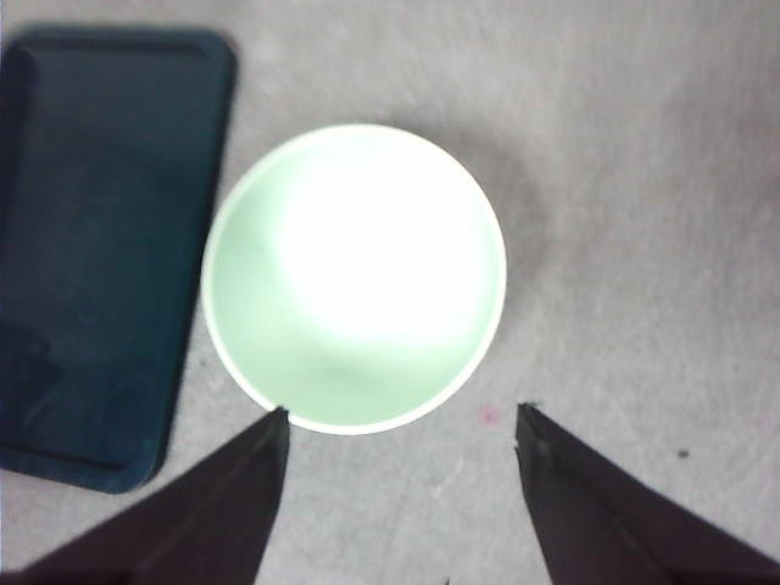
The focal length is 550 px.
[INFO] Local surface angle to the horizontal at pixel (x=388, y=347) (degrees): 33
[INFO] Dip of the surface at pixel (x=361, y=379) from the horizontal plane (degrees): 58
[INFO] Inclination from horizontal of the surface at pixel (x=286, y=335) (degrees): 66
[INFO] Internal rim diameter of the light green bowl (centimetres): 12.9
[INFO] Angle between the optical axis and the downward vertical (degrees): 12
